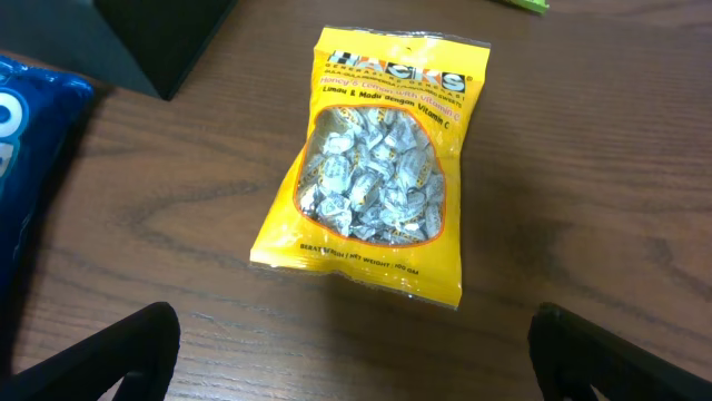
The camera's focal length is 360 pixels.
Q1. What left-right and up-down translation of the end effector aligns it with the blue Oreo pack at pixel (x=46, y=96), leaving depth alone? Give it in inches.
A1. left: 7 in; up: 2 in

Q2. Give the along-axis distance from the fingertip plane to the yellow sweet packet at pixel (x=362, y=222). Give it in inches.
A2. about 4 in

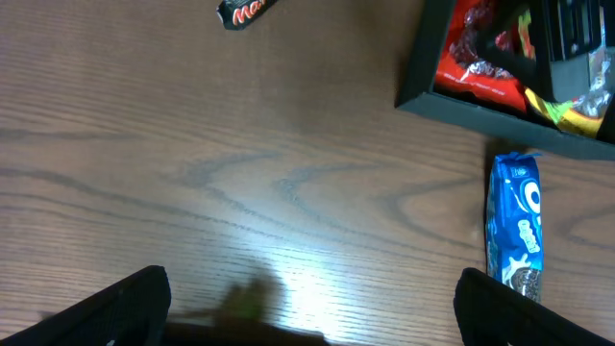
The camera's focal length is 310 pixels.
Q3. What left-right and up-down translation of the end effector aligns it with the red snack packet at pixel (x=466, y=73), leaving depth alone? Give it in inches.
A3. right: 6 in; up: 1 in

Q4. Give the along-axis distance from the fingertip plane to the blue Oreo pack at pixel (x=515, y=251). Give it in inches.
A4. about 6 in

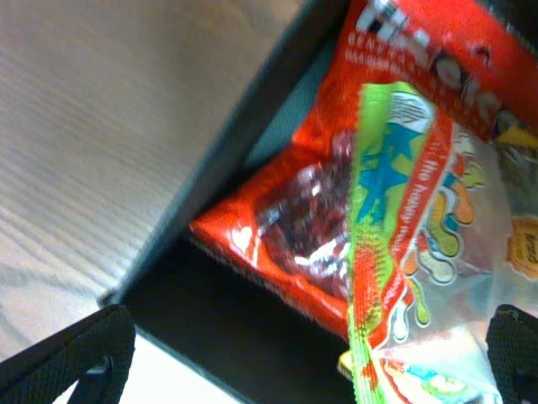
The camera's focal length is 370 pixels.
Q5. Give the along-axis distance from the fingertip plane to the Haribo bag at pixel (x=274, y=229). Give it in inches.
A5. about 3 in

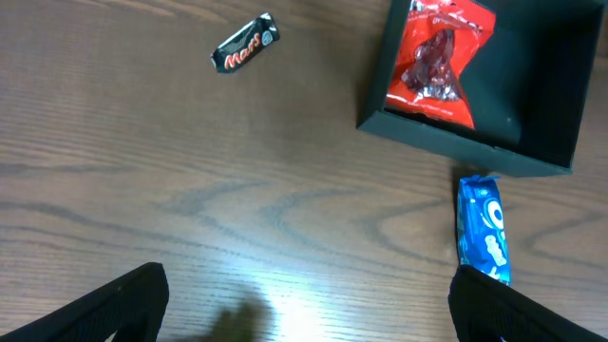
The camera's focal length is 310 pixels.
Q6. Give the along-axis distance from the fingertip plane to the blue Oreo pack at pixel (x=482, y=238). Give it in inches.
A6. about 7 in

